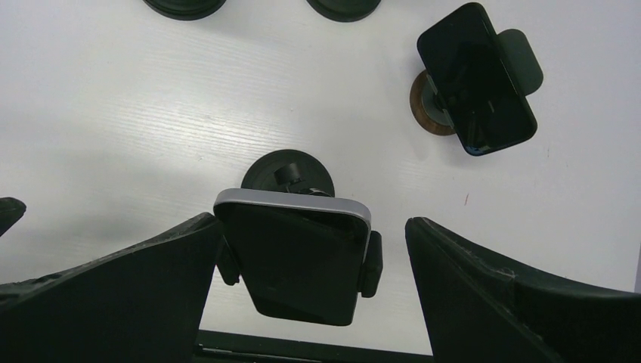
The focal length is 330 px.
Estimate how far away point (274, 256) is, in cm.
16.5
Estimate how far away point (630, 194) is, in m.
0.49
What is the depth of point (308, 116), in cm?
40.3
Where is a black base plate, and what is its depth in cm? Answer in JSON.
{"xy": [259, 181], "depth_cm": 38.0}
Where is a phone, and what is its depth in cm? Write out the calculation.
Position in the image: (481, 101)
Opposite edges: (443, 19), (502, 148)
Span in pixels = √((502 − 443)² + (148 − 19)²) = 142 px
Physical span ≈ 15.0 cm
Distance from the camera = focal length × physical span ÷ span in pixels = 330 × 15.0 ÷ 142 = 34.9 cm
